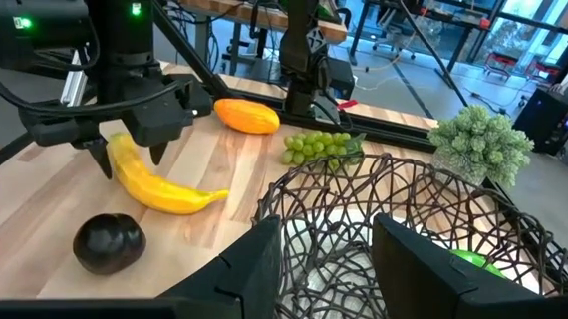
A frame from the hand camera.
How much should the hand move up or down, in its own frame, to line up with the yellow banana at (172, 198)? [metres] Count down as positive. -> 0.100
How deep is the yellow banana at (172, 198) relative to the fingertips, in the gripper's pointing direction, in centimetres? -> 24.9
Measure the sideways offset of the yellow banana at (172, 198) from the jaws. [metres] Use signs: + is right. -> -0.162
